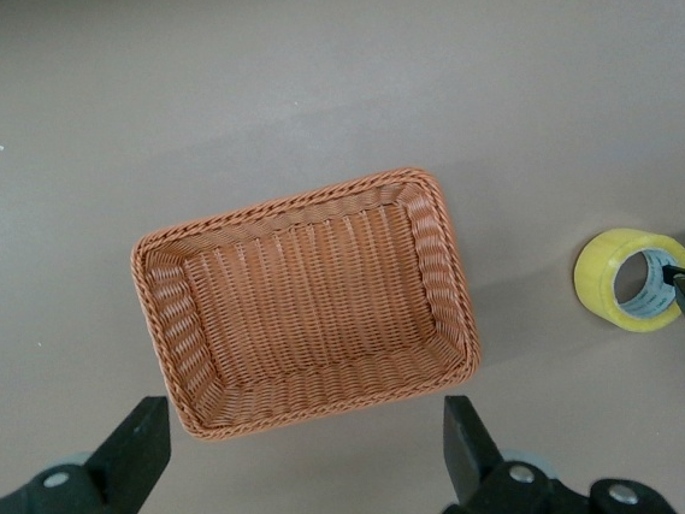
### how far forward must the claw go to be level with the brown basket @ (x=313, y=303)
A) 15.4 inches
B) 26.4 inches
A

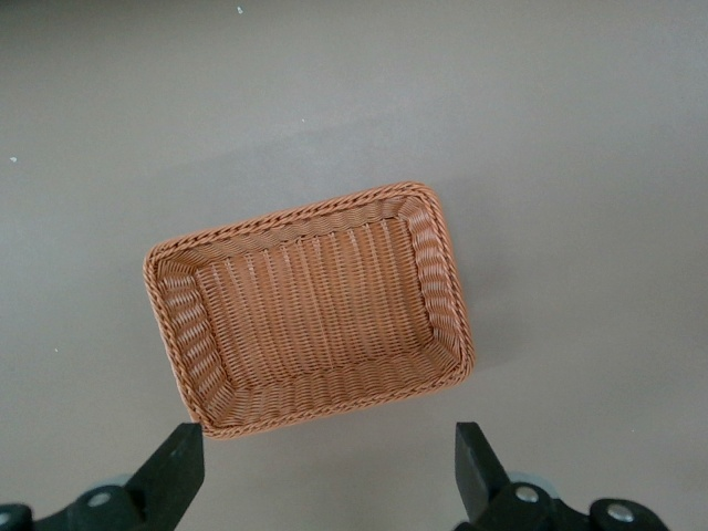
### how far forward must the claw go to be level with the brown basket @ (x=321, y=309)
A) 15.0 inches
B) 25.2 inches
A

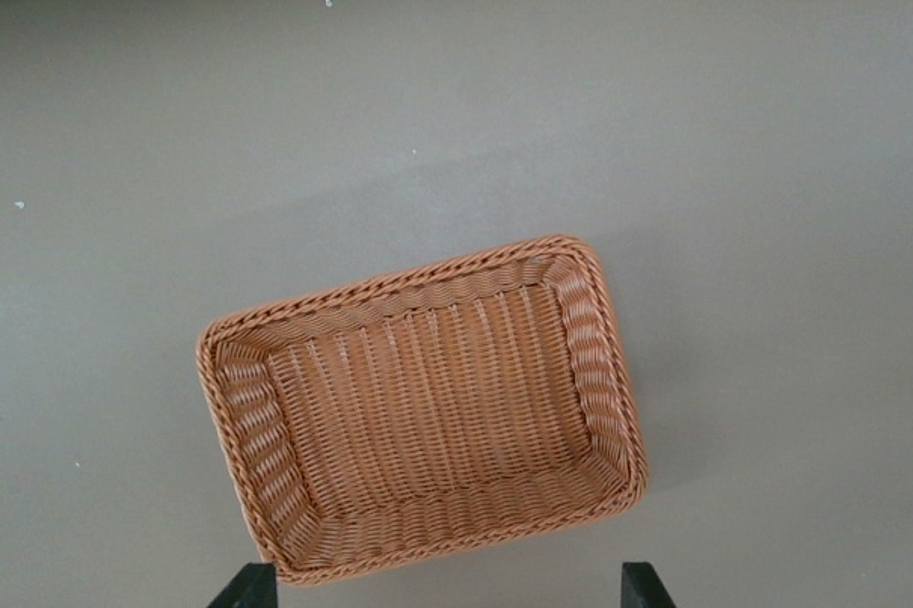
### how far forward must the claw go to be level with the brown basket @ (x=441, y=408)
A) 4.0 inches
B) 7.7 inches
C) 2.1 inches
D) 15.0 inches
D

